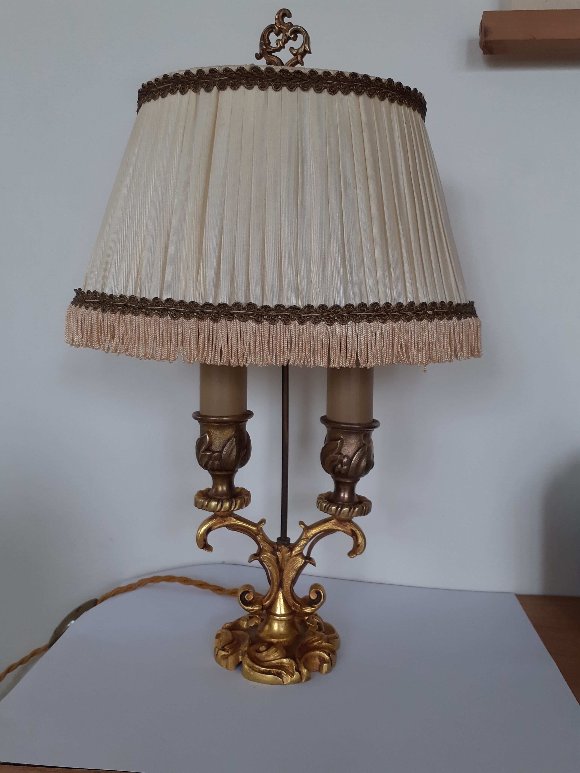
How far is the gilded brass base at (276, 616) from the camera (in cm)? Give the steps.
Edge pixels: (250, 411), (250, 679)
Real size ≈ 23.0 cm
Size in pixels = 679 - 411 = 268 px
Focal length ≈ 600 px
Depth = focal length × real size / size in pixels = 600 × 23.0 / 268 = 51.5 cm
